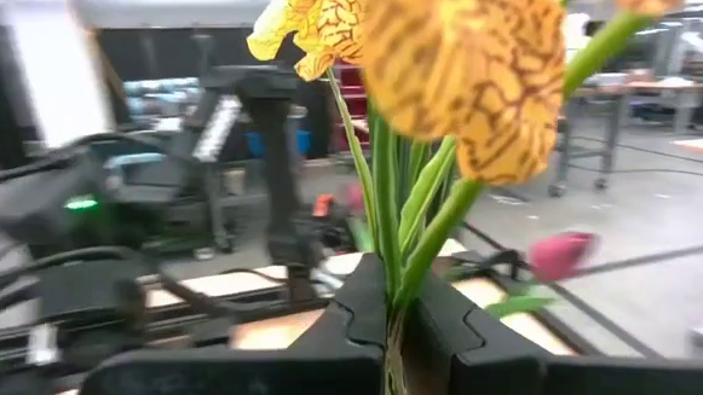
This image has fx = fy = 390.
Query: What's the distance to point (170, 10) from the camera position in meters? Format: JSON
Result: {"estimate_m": 4.00}
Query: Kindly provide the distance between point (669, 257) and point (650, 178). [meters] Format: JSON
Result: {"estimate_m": 1.76}
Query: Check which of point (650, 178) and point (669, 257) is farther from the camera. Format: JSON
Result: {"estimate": "point (650, 178)"}
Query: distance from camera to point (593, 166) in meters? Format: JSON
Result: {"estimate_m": 4.00}
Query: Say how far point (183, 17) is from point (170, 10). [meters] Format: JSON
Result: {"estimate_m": 0.14}
